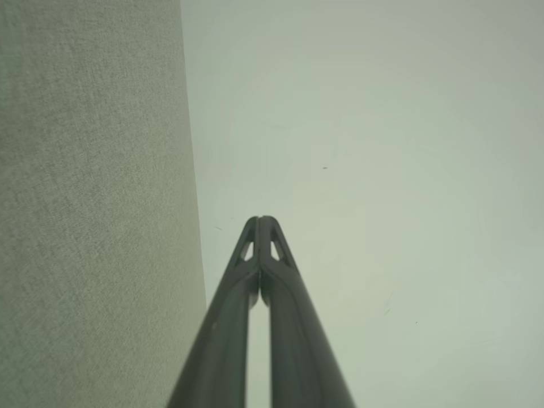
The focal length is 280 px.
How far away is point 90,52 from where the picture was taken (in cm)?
13.8

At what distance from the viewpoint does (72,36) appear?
4.92 inches

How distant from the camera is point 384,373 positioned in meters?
0.83

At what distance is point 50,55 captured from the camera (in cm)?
11.5

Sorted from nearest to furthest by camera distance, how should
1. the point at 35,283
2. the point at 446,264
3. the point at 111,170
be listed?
the point at 35,283
the point at 111,170
the point at 446,264

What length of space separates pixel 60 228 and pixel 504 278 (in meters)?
0.83

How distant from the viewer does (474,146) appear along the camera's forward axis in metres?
0.52

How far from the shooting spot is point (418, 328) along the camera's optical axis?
29.52 inches

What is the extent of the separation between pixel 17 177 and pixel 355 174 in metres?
0.55

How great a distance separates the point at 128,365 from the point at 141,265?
8.4 cm

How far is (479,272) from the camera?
2.130 feet

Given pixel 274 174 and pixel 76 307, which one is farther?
pixel 274 174

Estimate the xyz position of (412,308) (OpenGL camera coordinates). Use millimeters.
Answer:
(352, -262, -717)

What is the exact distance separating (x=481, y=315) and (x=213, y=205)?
0.72 meters

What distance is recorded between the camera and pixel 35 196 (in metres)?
0.12

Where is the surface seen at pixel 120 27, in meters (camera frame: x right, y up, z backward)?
(-0.095, 0.111, -0.162)

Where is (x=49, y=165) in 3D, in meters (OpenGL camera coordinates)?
(-0.106, 0.018, -0.123)

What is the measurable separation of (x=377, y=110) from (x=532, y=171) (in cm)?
32.7

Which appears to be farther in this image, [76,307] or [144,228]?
[144,228]

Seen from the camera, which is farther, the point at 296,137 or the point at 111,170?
the point at 296,137

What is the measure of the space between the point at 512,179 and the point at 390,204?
23.0 cm

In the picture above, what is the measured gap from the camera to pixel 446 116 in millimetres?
503

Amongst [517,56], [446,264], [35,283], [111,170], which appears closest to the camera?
[35,283]
